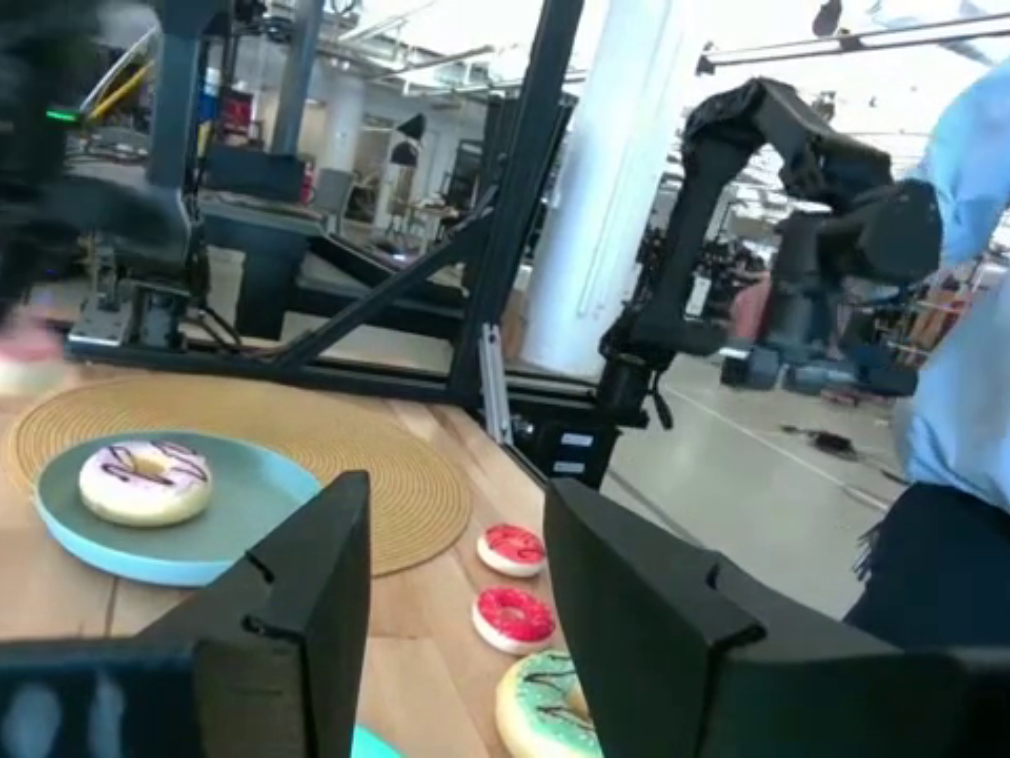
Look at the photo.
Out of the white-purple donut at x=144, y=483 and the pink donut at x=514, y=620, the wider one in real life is the white-purple donut.
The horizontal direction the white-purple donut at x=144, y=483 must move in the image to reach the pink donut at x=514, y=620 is right.
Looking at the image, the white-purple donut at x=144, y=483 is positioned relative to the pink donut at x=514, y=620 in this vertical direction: up.
